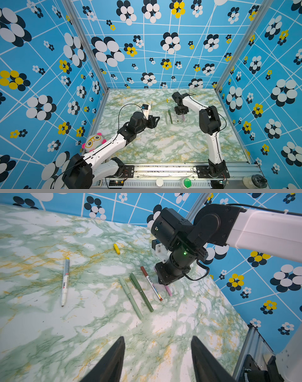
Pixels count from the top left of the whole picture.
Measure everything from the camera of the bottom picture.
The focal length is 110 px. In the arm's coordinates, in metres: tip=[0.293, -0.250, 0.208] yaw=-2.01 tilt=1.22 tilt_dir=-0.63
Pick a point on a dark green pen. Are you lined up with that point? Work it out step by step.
Dark green pen: pixel (141, 292)
Going straight down, the gripper lands at: (114, 362)
Gap right in the picture ~ 0.039 m
Gap up in the picture ~ 0.172 m
Picture right, in the arm's axes = (cos(yaw), sin(yaw)) = (cos(-2.01), sin(-2.01)) = (-0.425, -0.905)
Picture up, in the arm's axes = (-sin(yaw), cos(yaw)) = (0.905, -0.425)
Move = gap right * picture right + gap up * picture up = 0.039 * (-0.425, -0.905) + 0.172 * (0.905, -0.425) = (0.139, -0.108) m
New position = tip + move = (0.293, -0.250) + (0.139, -0.108) = (0.432, -0.358) m
Length of the move = sqrt(0.139**2 + (-0.108)**2) = 0.176 m
Lined up (within 0.02 m)? 0.176 >= 0.02, so no
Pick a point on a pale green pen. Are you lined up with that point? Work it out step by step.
Pale green pen: pixel (130, 297)
Going straight down, the gripper lands at: (114, 362)
Gap right in the picture ~ 0.008 m
Gap up in the picture ~ 0.144 m
Picture right, in the arm's axes = (cos(yaw), sin(yaw)) = (cos(-2.01), sin(-2.01)) = (-0.425, -0.905)
Picture up, in the arm's axes = (-sin(yaw), cos(yaw)) = (0.905, -0.425)
Move = gap right * picture right + gap up * picture up = 0.008 * (-0.425, -0.905) + 0.144 * (0.905, -0.425) = (0.127, -0.068) m
New position = tip + move = (0.293, -0.250) + (0.127, -0.068) = (0.420, -0.318) m
Length of the move = sqrt(0.127**2 + (-0.068)**2) = 0.144 m
Lined up (within 0.02 m)? 0.144 >= 0.02, so no
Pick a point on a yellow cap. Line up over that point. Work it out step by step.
Yellow cap: pixel (116, 249)
Going straight down, the gripper lands at: (114, 362)
Gap right in the picture ~ -0.074 m
Gap up in the picture ~ 0.310 m
Picture right, in the arm's axes = (cos(yaw), sin(yaw)) = (cos(-2.01), sin(-2.01)) = (-0.425, -0.905)
Picture up, in the arm's axes = (-sin(yaw), cos(yaw)) = (0.905, -0.425)
Move = gap right * picture right + gap up * picture up = -0.074 * (-0.425, -0.905) + 0.310 * (0.905, -0.425) = (0.312, -0.065) m
New position = tip + move = (0.293, -0.250) + (0.312, -0.065) = (0.605, -0.315) m
Length of the move = sqrt(0.312**2 + (-0.065)**2) = 0.319 m
Lined up already (within 0.02 m)? 0.319 >= 0.02, so no
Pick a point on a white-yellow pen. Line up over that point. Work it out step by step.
White-yellow pen: pixel (65, 279)
Going straight down, the gripper lands at: (114, 362)
Gap right in the picture ~ -0.153 m
Gap up in the picture ~ 0.145 m
Picture right, in the arm's axes = (cos(yaw), sin(yaw)) = (cos(-2.01), sin(-2.01)) = (-0.425, -0.905)
Picture up, in the arm's axes = (-sin(yaw), cos(yaw)) = (0.905, -0.425)
Move = gap right * picture right + gap up * picture up = -0.153 * (-0.425, -0.905) + 0.145 * (0.905, -0.425) = (0.196, 0.077) m
New position = tip + move = (0.293, -0.250) + (0.196, 0.077) = (0.489, -0.173) m
Length of the move = sqrt(0.196**2 + 0.077**2) = 0.211 m
Lined up already (within 0.02 m)? 0.211 >= 0.02, so no
